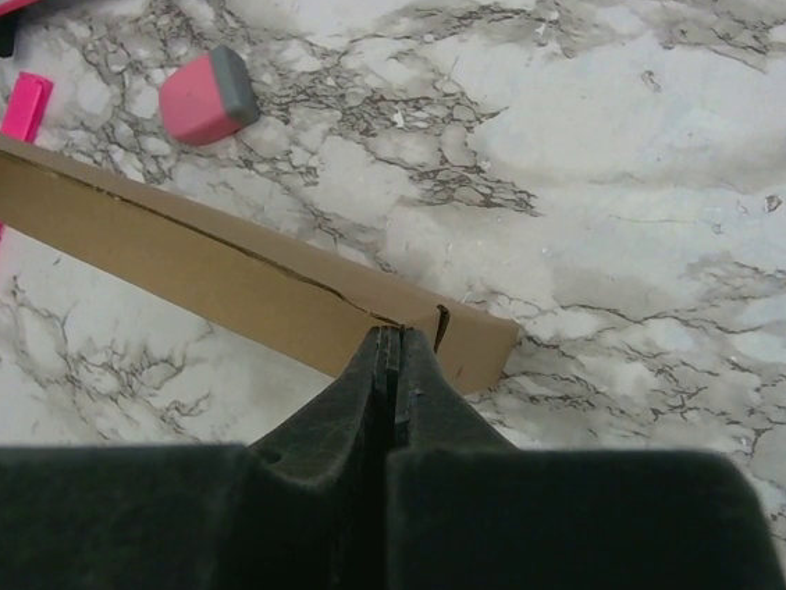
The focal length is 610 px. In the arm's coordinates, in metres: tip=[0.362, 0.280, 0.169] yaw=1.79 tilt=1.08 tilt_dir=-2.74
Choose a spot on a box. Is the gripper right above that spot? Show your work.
Box: pixel (178, 255)
Where the gripper would land: (492, 354)
Offset right in the picture ≈ -0.081 m
Offset up in the picture ≈ 0.029 m
Picture right, in the arm's axes = (cos(yaw), sin(yaw)) = (cos(1.79), sin(1.79)) = (-0.217, 0.976)
Picture up, in the arm's axes = (-sin(yaw), cos(yaw)) = (-0.976, -0.217)
Move = offset right × picture right + offset up × picture up = -0.081 × (-0.217, 0.976) + 0.029 × (-0.976, -0.217) = (-0.011, -0.085) m
New position = tip + move = (0.362, 0.280) + (-0.011, -0.085) = (0.351, 0.195) m
Distance to move = √((-0.011)² + (-0.085)²) = 0.086 m
Lined up (within 0.02 m)? 0.086 ≥ 0.02, so no
